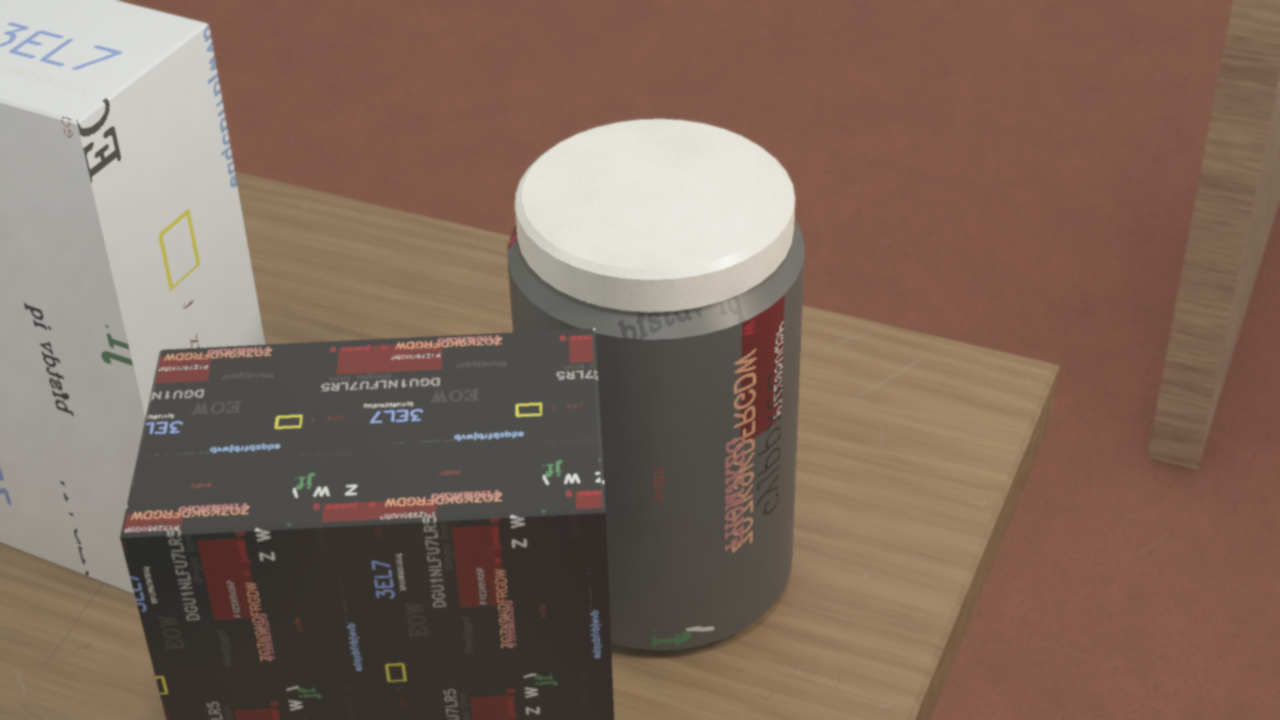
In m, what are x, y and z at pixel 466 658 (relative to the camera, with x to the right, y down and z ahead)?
(-0.040, 0.069, 0.459)

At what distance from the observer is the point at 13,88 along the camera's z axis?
548 mm

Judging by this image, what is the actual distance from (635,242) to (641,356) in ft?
0.104

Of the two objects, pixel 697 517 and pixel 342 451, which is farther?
pixel 697 517

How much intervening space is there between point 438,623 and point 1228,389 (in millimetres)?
1365

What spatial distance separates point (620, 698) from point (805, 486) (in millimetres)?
115

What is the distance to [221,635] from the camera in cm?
45.0

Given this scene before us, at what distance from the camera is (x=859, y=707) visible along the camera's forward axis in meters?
0.618

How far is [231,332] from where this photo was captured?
2.062 ft

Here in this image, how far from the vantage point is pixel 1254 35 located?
137.5 cm

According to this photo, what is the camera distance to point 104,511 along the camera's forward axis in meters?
0.640

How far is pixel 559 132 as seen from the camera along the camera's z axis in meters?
2.038

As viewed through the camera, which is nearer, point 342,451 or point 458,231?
point 342,451

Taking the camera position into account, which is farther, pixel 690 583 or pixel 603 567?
pixel 690 583

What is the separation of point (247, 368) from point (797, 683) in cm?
23.2

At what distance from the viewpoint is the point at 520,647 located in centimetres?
45.7

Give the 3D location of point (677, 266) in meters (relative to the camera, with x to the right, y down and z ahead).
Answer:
(0.010, -0.025, 0.544)
